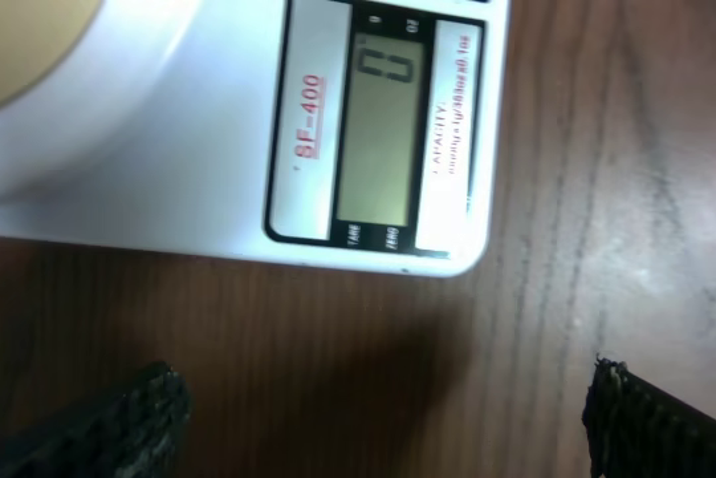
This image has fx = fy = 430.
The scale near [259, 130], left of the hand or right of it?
left
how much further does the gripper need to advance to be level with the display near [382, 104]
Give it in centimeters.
5.4 cm
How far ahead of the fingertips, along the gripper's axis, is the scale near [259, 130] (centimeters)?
4.5 cm
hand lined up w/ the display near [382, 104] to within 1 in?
no
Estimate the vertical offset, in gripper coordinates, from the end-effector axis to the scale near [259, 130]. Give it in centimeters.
up 4.8 cm
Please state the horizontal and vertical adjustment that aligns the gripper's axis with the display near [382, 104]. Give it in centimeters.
left 0.1 cm, up 5.3 cm
